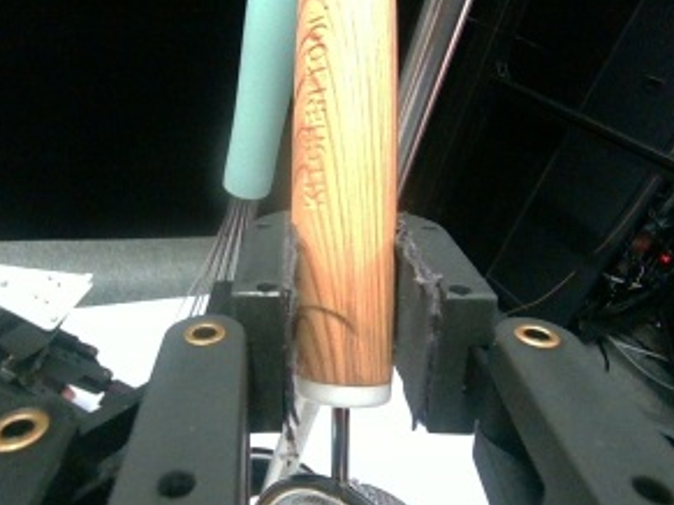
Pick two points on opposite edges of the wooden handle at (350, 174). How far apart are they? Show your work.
True size ≈ 2.0 cm
Opposite edges: (292, 174), (394, 174)
Size in the image = 394 − 292 = 102 px
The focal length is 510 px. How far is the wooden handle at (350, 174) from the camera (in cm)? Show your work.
Depth = focal length × true size / size in the image = 510 × 2.0 / 102 = 10.0 cm
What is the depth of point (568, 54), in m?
1.349
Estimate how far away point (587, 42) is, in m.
1.310
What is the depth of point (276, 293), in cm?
7.6
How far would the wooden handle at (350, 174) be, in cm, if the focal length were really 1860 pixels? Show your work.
Depth = focal length × true size / size in the image = 1860 × 2.0 / 102 = 36.5 cm
